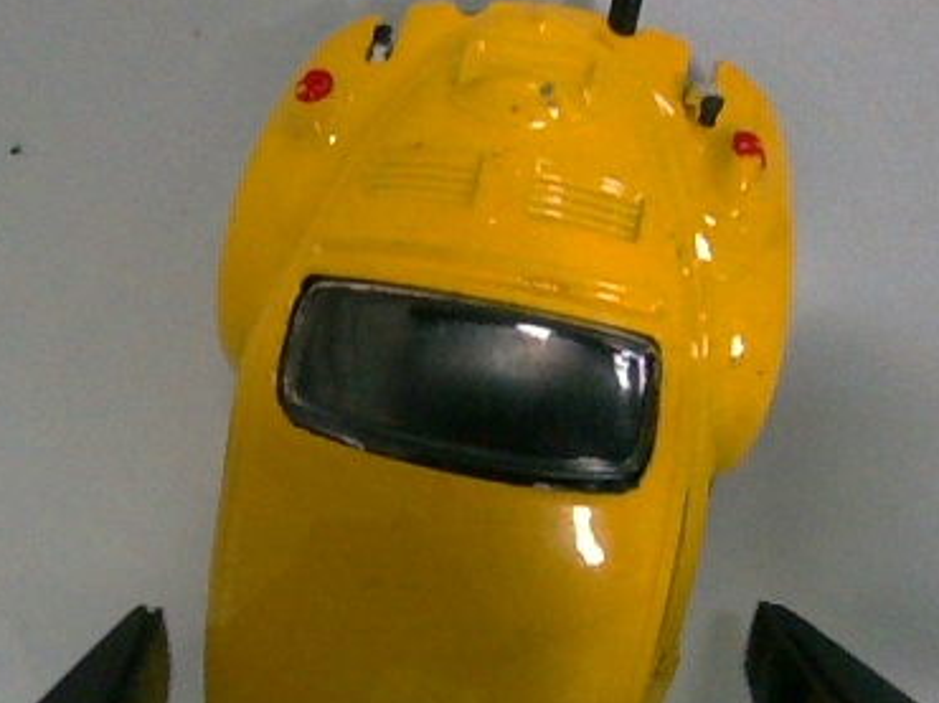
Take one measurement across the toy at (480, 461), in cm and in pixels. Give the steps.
Actual size ≈ 3.7 cm
Edge pixels: (232, 408), (706, 510)
Size in pixels = √((706 - 232)² + (510 - 408)²) = 485 px
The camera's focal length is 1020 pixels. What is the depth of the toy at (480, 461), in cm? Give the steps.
Depth = focal length · actual size / size in pixels = 1020 · 3.7 / 485 = 7.8 cm
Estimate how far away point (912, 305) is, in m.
0.093
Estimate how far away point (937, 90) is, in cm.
8.3
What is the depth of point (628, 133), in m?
0.075
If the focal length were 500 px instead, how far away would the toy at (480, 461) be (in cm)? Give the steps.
Depth = focal length · actual size / size in pixels = 500 · 3.7 / 485 = 3.8 cm
